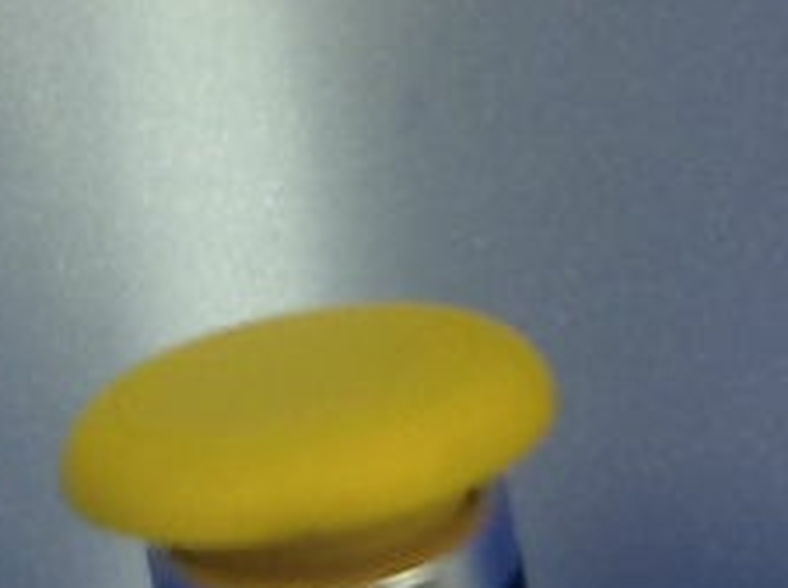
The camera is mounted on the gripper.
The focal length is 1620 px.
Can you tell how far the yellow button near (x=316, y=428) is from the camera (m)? 0.128
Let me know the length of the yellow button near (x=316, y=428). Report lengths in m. 0.041
